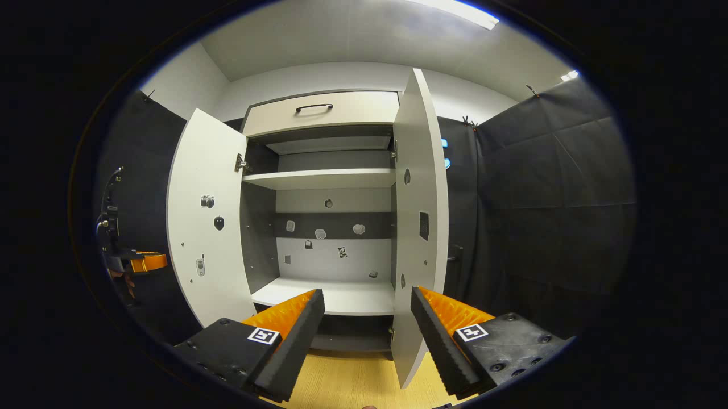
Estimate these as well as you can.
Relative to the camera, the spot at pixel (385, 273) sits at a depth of 9 in.
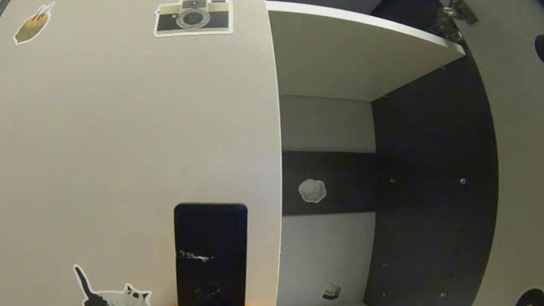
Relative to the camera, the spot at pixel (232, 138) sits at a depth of 6 in.
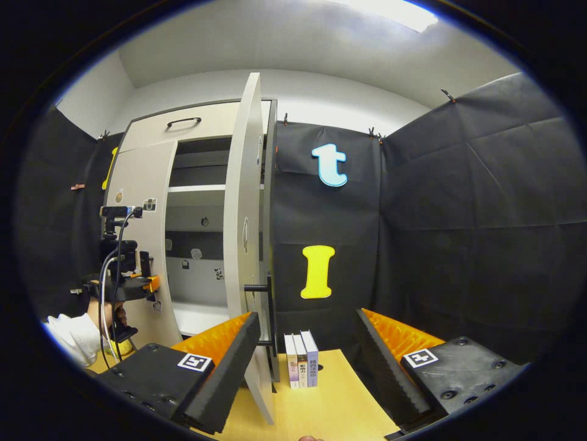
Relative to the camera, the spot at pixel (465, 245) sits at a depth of 7 in.
